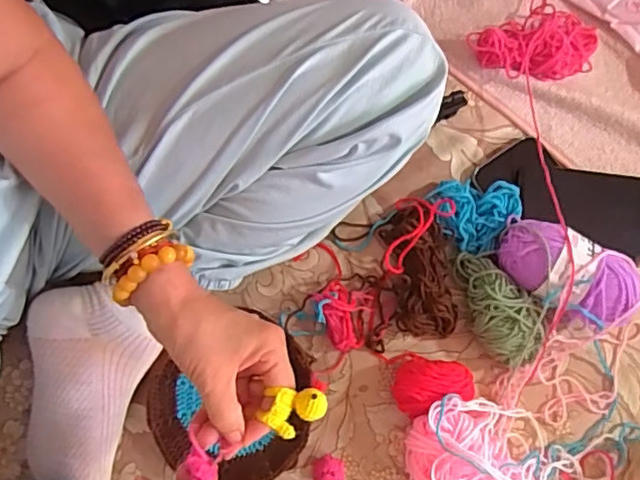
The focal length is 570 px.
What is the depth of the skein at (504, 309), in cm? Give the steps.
Endpoints: (453, 264), (541, 341)
Real size ≈ 10.0 cm
Size in the image = √((541 - 453)² + (341 - 264)²) = 117 px
Distance from the camera = focal length · real size / size in the image = 570 · 10.0 / 117 = 48.7 cm
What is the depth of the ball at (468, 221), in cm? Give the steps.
Endpoints: (426, 197), (520, 197)
Real size ≈ 8.5 cm
Size in the image = 520 - 426 = 94 px
Distance from the camera = focal length · real size / size in the image = 570 · 8.5 / 94 = 51.5 cm
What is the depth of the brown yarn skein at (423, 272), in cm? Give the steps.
Endpoints: (409, 206), (432, 337)
Real size ≈ 11.6 cm
Size in the image = √((432 - 409)² + (337 - 206)²) = 133 px
Distance from the camera = focal length · real size / size in the image = 570 · 11.6 / 133 = 49.7 cm
